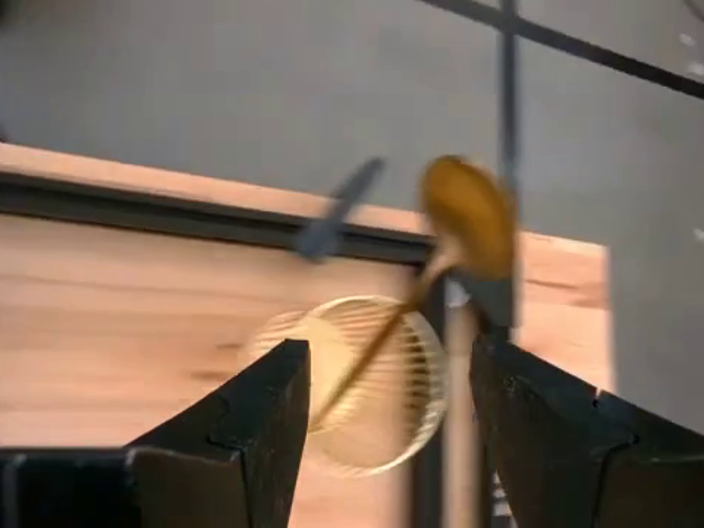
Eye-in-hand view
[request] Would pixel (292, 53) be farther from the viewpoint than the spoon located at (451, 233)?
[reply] yes
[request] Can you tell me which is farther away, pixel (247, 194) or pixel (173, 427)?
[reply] pixel (247, 194)
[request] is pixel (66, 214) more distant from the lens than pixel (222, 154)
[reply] no
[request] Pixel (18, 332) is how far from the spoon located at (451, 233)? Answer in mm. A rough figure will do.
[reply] 240 mm
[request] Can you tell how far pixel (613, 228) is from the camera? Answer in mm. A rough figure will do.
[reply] 1578 mm
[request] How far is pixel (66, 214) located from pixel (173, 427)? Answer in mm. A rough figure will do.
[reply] 253 mm
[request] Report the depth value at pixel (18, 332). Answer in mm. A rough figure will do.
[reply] 261 mm
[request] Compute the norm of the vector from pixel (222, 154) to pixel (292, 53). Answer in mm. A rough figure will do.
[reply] 365 mm
